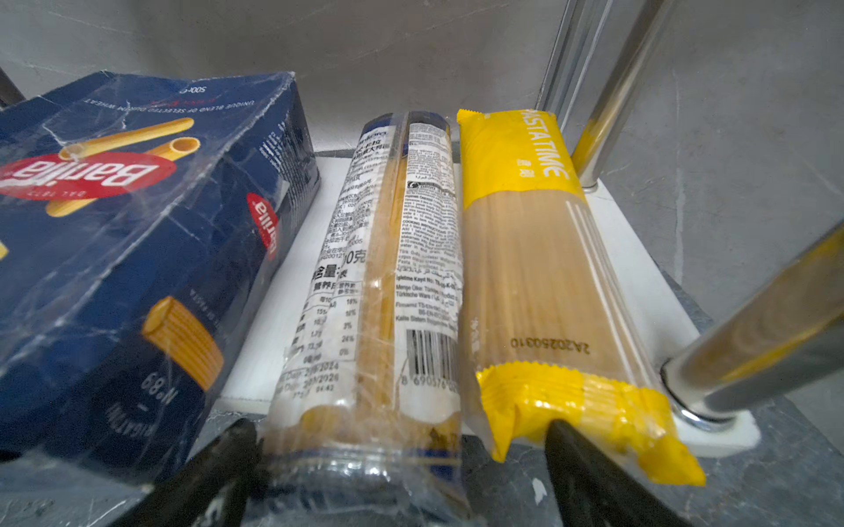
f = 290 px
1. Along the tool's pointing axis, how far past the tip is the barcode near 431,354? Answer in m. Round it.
0.02 m
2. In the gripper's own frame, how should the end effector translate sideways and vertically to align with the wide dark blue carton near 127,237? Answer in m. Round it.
0.09 m to the left, then 0.05 m up
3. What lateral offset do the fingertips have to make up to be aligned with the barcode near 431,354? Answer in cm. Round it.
1 cm to the right
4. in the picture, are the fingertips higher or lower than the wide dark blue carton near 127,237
lower
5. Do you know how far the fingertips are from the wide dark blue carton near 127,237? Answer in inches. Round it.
4 in
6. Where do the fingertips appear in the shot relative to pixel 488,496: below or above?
above
